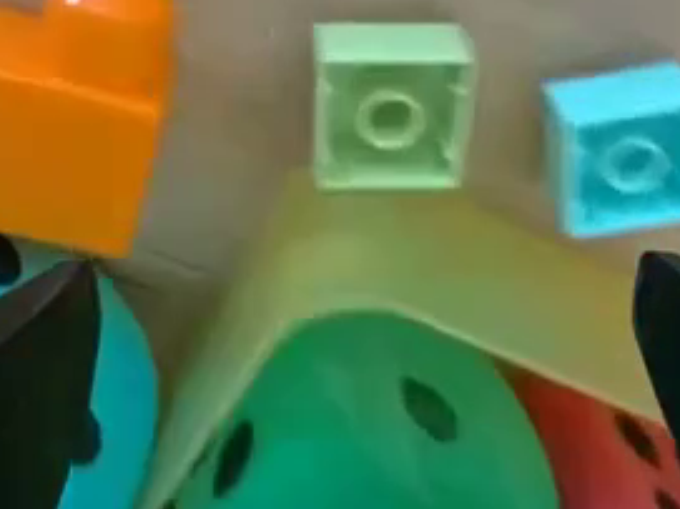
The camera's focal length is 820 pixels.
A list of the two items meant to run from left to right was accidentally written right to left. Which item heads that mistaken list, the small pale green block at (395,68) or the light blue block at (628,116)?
the light blue block
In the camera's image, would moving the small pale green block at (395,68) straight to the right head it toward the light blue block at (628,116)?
yes
